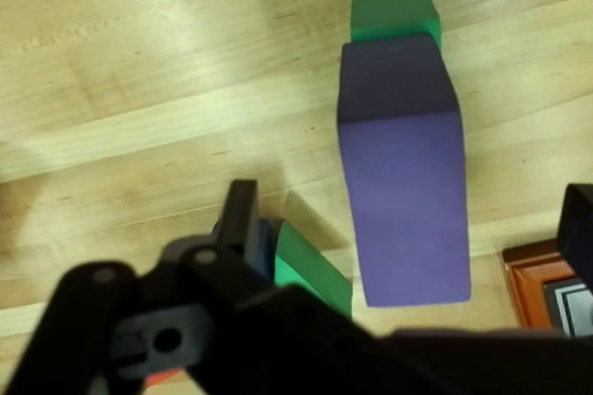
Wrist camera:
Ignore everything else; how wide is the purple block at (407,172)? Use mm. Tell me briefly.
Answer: The breadth of the purple block at (407,172) is about 36 mm.
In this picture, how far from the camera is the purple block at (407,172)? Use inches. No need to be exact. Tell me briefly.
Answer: Along the camera's viewing axis, the purple block at (407,172) is 7 in out.
